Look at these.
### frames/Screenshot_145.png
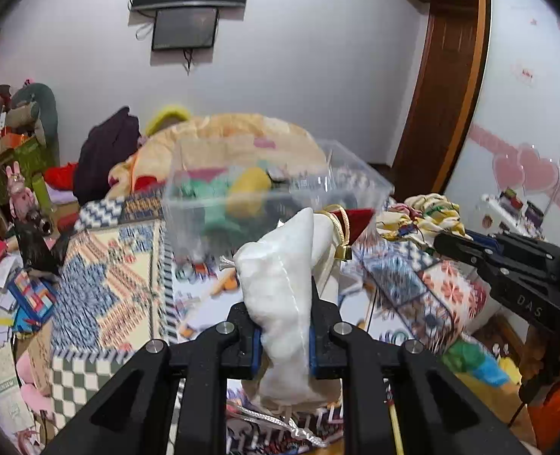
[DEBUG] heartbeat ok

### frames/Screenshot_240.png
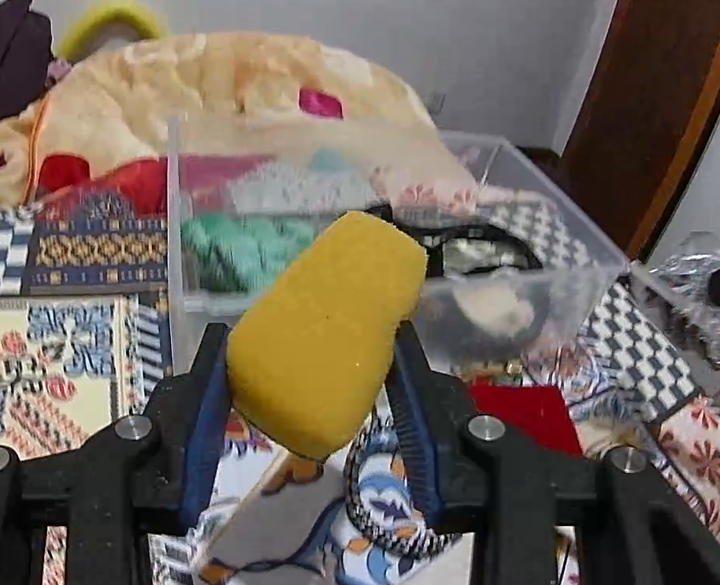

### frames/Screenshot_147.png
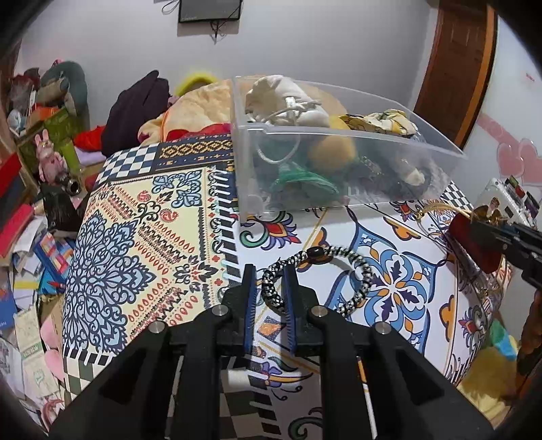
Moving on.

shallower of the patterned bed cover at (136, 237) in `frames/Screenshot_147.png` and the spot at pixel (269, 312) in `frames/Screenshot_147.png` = the spot at pixel (269, 312) in `frames/Screenshot_147.png`
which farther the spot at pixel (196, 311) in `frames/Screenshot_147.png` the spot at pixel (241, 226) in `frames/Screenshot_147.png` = the spot at pixel (241, 226) in `frames/Screenshot_147.png`
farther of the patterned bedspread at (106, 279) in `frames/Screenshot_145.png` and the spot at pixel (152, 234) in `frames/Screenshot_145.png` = the spot at pixel (152, 234) in `frames/Screenshot_145.png`
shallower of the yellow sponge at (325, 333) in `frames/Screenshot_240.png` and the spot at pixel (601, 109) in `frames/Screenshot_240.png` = the yellow sponge at (325, 333) in `frames/Screenshot_240.png`
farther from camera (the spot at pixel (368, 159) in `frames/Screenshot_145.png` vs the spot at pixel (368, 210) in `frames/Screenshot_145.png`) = the spot at pixel (368, 159) in `frames/Screenshot_145.png`
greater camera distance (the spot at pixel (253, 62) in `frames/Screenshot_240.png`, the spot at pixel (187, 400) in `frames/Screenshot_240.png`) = the spot at pixel (253, 62) in `frames/Screenshot_240.png`
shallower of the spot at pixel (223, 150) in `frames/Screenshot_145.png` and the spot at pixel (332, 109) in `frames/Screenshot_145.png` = the spot at pixel (223, 150) in `frames/Screenshot_145.png`
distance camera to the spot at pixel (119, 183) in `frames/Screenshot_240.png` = 17 inches
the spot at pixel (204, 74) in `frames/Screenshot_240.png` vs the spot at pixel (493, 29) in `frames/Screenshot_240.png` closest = the spot at pixel (204, 74) in `frames/Screenshot_240.png`
